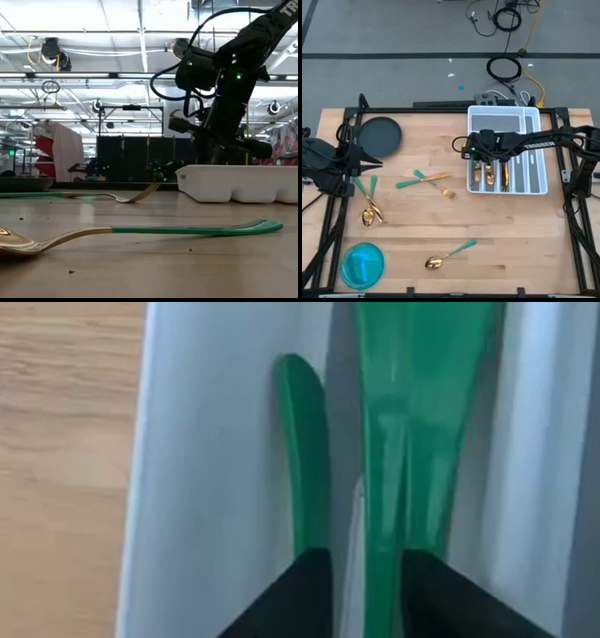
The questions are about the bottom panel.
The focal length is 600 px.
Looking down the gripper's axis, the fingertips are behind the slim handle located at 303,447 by 2.1 centimetres.
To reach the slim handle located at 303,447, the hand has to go left.
